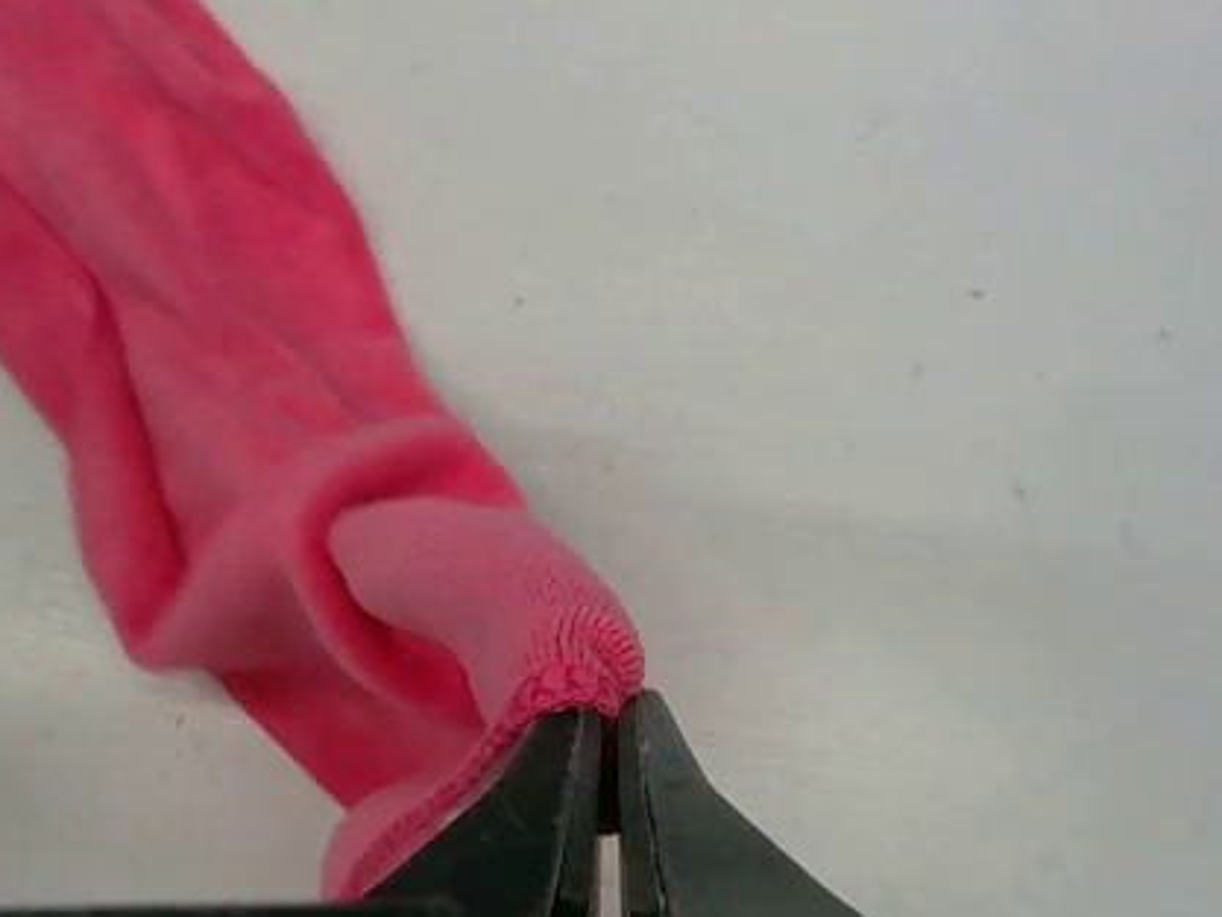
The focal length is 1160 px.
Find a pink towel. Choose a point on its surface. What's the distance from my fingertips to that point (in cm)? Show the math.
Where the fingertips would meet: pixel (610, 717), depth ≈ 14.9 cm
Pink towel: pixel (54, 54), depth ≈ 42.7 cm
Ahead = object depth - fingertip depth = 42.7 - 14.9 = 27.8 cm
Right of the fingertips ≈ -21.1 cm
Down from the fingertips ≈ -21.4 cm
Total distance = sqrt(ahead^2 + right^2 + down^2) = sqrt(27.8^2 + (-21.1)^2 + (-21.4)^2) = 40.9 cm
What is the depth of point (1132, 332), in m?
0.448
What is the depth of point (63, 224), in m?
0.418
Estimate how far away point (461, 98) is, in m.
0.452
